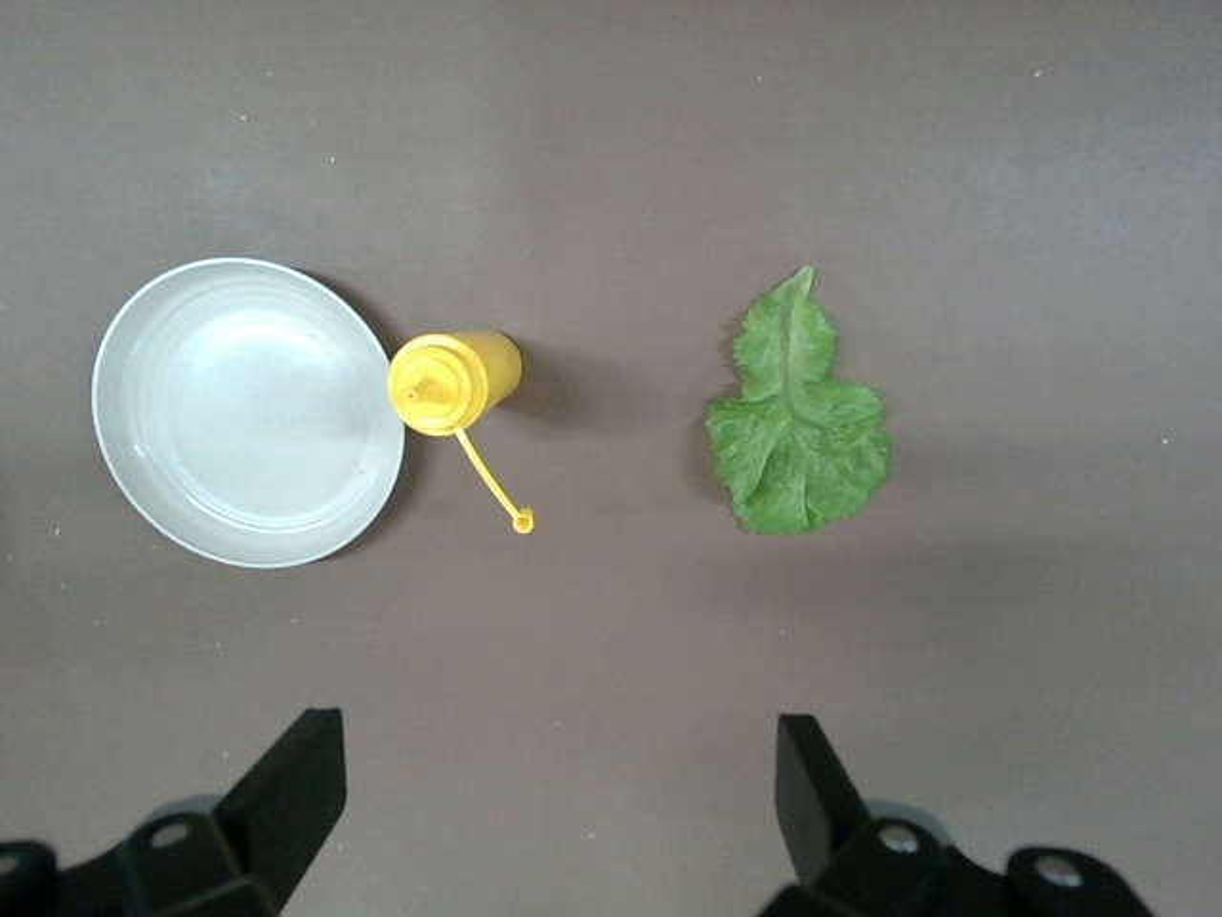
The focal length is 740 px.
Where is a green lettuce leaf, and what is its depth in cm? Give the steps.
Pixel: (799, 411)
Endpoints: (739, 326), (840, 519)
Apparent size = √((840 − 739)² + (519 − 326)²) = 218 px
Actual size ≈ 14.4 cm
Depth = focal length × actual size ÷ apparent size = 740 × 14.4 ÷ 218 = 48.9 cm
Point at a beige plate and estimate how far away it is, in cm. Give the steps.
Pixel: (249, 411)
Endpoints: (248, 260), (248, 566)
Apparent size = 566 − 260 = 306 px
Actual size ≈ 19.6 cm
Depth = focal length × actual size ÷ apparent size = 740 × 19.6 ÷ 306 = 47.4 cm
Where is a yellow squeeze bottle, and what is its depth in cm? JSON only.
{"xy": [453, 379], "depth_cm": 33.3}
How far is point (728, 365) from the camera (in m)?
0.477
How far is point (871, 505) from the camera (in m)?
0.495
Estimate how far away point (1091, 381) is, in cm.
47.6
